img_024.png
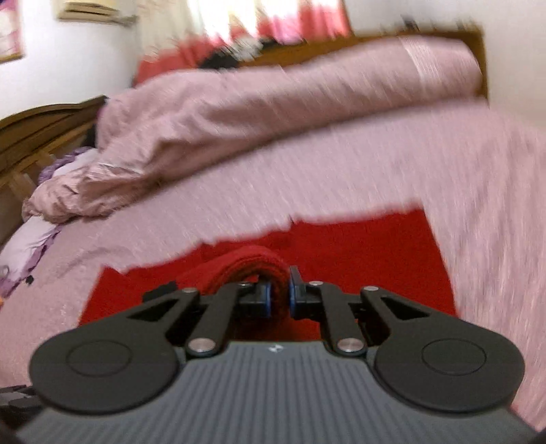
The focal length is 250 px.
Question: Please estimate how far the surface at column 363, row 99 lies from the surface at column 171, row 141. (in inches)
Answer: 19.6

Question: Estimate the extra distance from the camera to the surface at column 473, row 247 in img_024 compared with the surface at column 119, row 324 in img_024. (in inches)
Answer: 6.2

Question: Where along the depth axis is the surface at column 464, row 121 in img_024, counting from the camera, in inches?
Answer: 18.6

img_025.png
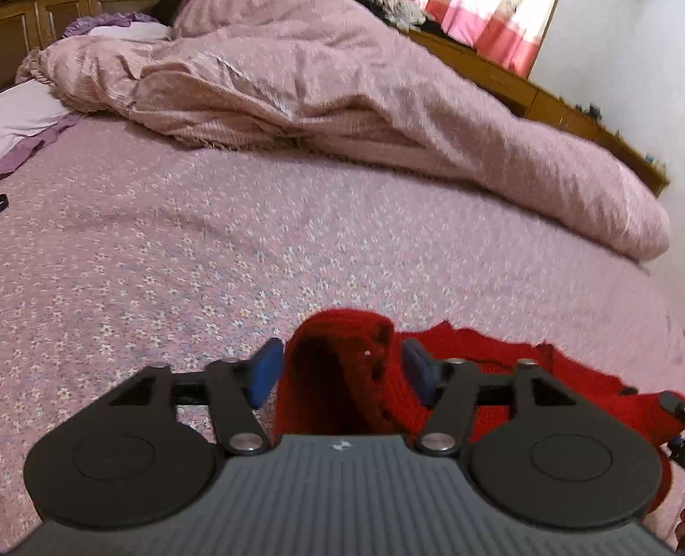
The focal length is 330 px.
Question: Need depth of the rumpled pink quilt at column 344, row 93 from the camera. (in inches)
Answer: 17.3

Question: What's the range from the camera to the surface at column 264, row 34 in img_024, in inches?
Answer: 85.0

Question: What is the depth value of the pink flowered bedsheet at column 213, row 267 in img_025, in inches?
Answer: 11.8

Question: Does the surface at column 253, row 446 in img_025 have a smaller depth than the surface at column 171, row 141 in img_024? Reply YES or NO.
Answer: YES

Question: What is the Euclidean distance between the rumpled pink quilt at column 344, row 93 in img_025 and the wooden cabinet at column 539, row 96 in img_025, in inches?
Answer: 83.6

